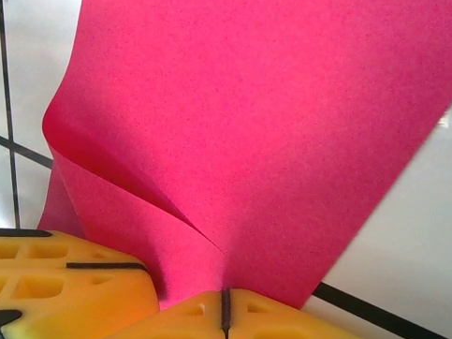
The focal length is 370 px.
What is the remaining forward travel for the fingers to reach the pink paper at (250, 93)?
1.1 cm.
How far laterally do the gripper fingers have to travel to be aligned with the pink paper at (250, 93)?
0.4 cm right.
